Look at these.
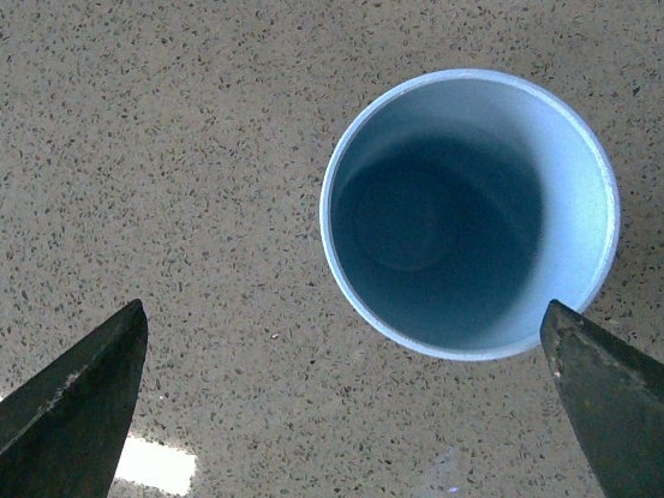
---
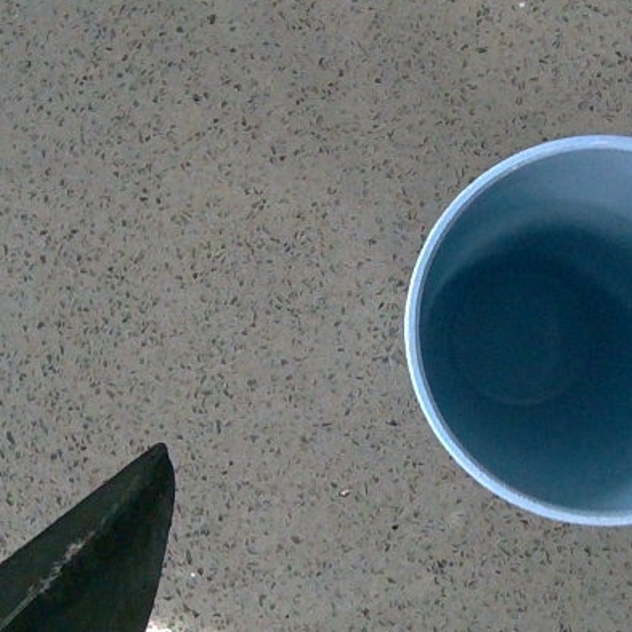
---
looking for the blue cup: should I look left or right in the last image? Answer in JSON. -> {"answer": "right"}
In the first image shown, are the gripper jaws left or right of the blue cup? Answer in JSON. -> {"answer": "left"}
